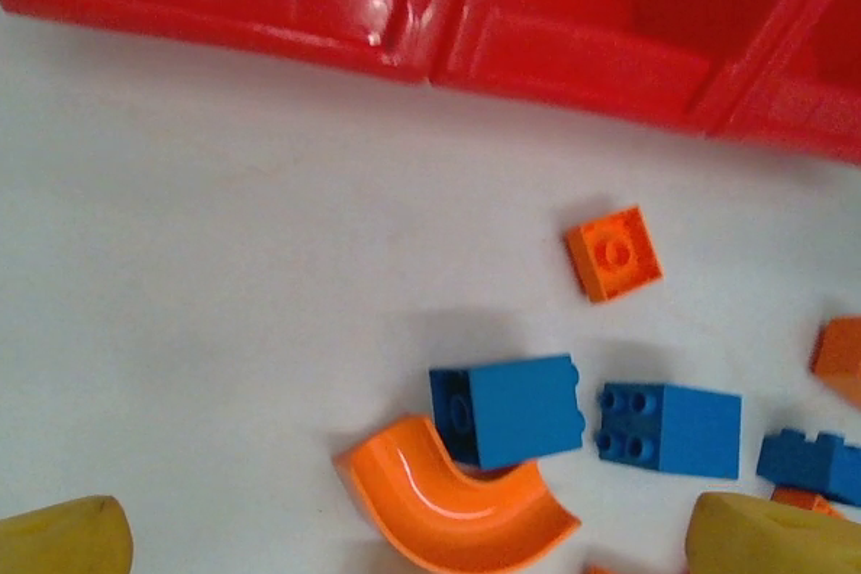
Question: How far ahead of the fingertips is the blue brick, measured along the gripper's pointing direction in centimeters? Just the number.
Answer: 7.8

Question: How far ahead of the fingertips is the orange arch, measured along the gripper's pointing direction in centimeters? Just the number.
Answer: 7.2

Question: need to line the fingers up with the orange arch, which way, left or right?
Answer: right

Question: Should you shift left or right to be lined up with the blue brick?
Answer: right

